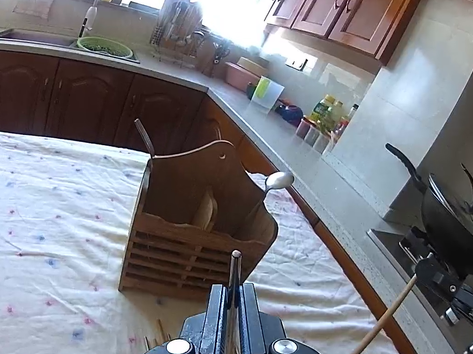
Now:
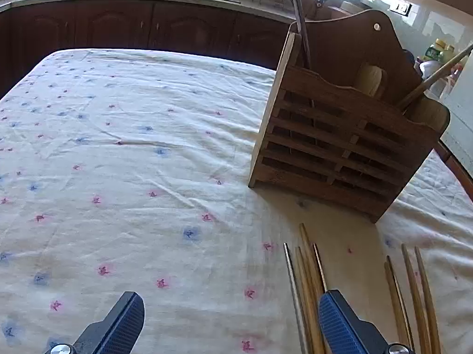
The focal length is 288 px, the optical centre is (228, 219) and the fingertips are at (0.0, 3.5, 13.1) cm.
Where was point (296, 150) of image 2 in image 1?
[150, 267]
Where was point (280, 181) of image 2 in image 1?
[142, 286]
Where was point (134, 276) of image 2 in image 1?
out of view
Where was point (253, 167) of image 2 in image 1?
[121, 275]
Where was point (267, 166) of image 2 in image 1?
[130, 278]
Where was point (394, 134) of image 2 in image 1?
[226, 252]
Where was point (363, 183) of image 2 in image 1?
[207, 285]
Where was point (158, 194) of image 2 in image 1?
[52, 303]
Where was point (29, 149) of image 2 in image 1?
out of view
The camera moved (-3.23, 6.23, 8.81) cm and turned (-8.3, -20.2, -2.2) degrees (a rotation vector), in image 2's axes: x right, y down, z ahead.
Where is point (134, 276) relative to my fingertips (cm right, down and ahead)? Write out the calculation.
Match in image 1: out of view, so can't triangulate
Depth by eye ≈ 17.4 cm
Right of the camera ≈ -6.0 cm
Down from the camera ≈ 3.7 cm
From the fingertips = (right, down, depth) - fingertips = (-6.0, 3.7, 17.4) - (0.0, 3.5, 13.1) = (-6.0, 0.2, 4.3) cm
Between the fingers? no
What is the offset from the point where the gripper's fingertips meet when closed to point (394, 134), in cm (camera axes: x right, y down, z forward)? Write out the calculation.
Match in image 1: (226, 252)
Lens distortion: too large to triangulate
Depth by eye ≈ 19.8 cm
Right of the camera ≈ 13.5 cm
Down from the camera ≈ -6.9 cm
From the fingertips = (right, down, depth) - fingertips = (13.5, -6.9, 19.8) - (0.0, 3.5, 13.1) = (13.5, -10.4, 6.7) cm
Between the fingers? no
